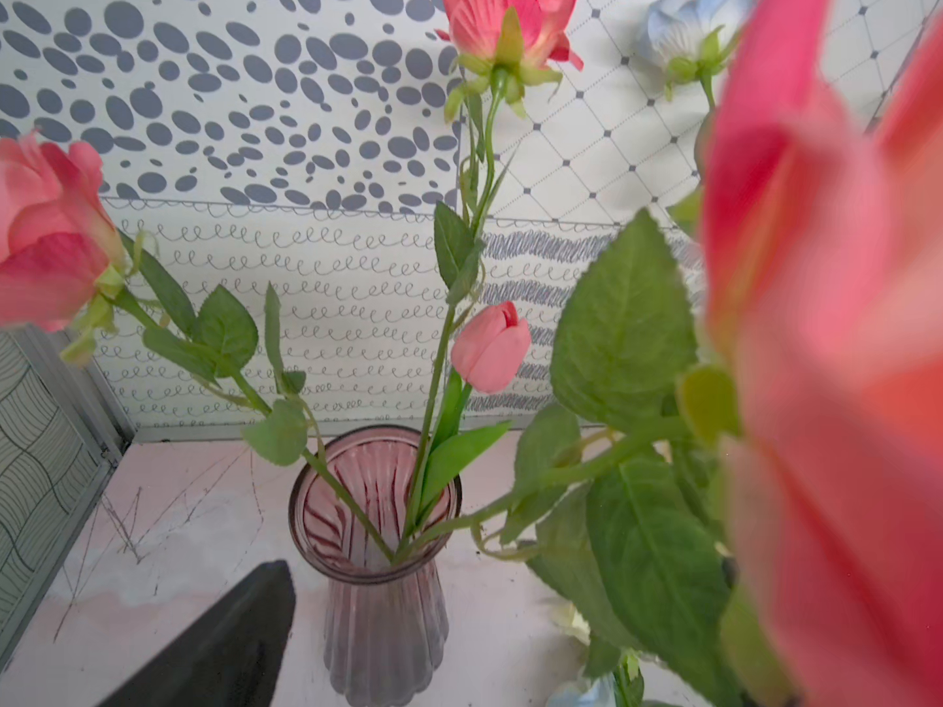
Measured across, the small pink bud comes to 3.5 cm.
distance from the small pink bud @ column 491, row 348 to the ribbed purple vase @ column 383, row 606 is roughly 17.3 cm
